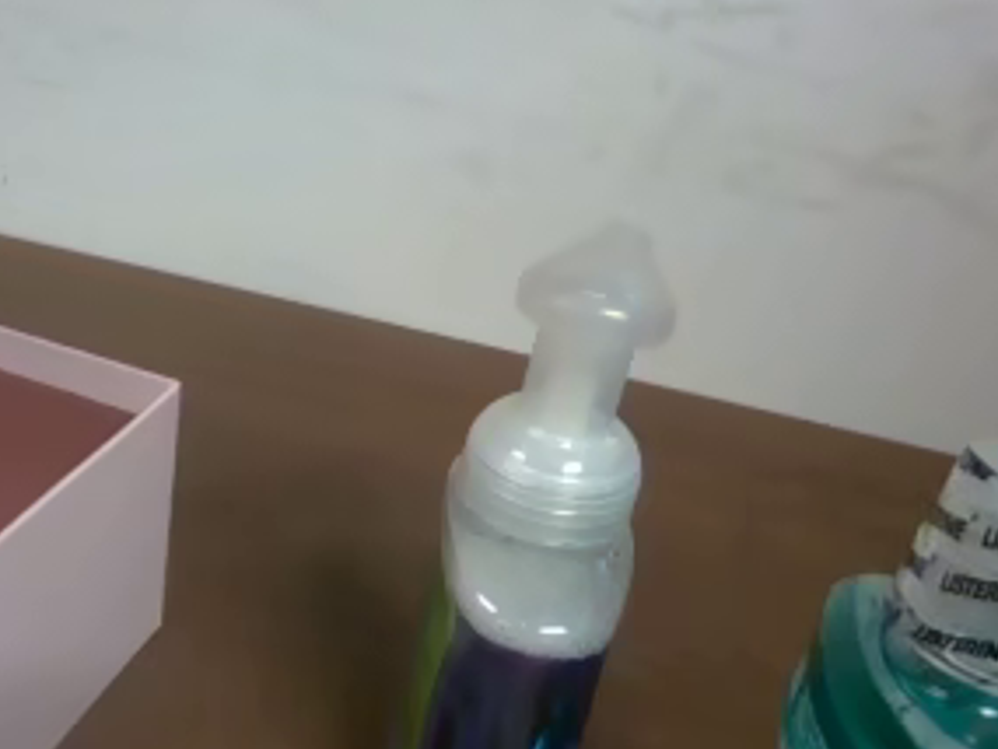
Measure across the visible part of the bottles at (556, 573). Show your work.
Actual size ~ 4.3 cm
Edges: (443, 550), (628, 589)
Size in pixels = sqrt((628 - 443)**2 + (589 - 550)**2) = 189 px
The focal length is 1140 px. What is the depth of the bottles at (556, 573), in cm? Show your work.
Distance from the camera = focal length * actual size / size in pixels = 1140 * 4.3 / 189 = 25.9 cm
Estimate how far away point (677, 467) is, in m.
0.542
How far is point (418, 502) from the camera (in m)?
0.480
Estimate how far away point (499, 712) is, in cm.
26.2
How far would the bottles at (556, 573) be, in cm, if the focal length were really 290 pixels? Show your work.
Distance from the camera = focal length * actual size / size in pixels = 290 * 4.3 / 189 = 6.6 cm
